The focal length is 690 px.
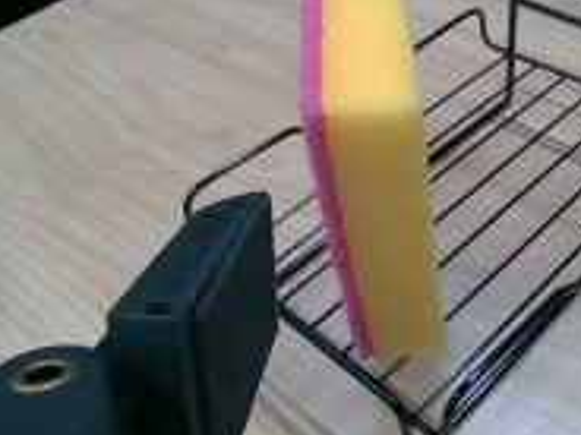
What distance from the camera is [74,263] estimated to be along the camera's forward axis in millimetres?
359

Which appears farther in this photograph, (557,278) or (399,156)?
(557,278)

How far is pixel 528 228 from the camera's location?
309 mm

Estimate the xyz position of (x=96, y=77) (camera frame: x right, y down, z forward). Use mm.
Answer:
(-125, -93, 481)

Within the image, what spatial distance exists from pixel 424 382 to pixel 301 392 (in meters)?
0.049

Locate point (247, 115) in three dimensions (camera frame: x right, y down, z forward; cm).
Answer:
(-2.3, -6.1, 41.8)

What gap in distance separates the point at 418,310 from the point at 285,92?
24.2 cm

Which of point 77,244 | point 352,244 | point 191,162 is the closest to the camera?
point 352,244

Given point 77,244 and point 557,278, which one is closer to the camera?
point 557,278

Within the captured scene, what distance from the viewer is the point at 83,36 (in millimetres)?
527

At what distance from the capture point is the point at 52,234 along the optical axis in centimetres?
37.8

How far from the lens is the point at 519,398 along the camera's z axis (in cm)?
25.1

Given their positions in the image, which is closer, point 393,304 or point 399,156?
point 399,156

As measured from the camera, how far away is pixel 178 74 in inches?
18.28

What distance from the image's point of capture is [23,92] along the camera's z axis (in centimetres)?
48.5

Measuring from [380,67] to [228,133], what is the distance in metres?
0.245

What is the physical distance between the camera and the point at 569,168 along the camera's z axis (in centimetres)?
33.1

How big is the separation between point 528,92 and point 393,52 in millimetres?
233

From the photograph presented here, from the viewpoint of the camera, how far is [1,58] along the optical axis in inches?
20.58

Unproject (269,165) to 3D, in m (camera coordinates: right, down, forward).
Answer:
(-0.009, -0.028, 0.380)

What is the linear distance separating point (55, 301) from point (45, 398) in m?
0.292

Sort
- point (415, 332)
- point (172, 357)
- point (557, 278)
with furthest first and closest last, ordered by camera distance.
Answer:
point (557, 278)
point (415, 332)
point (172, 357)

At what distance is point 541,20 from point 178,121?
0.240 meters
